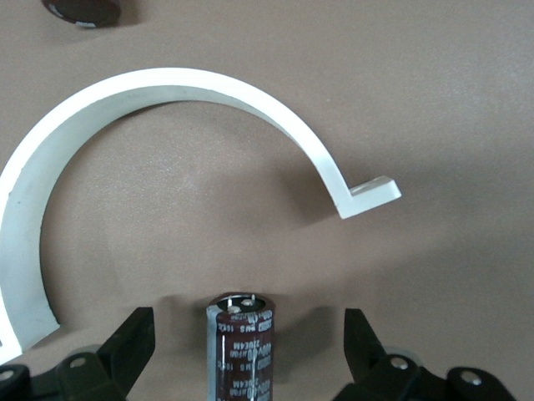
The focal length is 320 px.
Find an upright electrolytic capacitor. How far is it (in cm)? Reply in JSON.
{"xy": [242, 347], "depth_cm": 13.0}
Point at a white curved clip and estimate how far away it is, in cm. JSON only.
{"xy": [167, 92], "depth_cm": 13.8}
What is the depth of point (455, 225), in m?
0.15
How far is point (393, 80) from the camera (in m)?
0.15
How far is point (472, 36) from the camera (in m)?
0.14
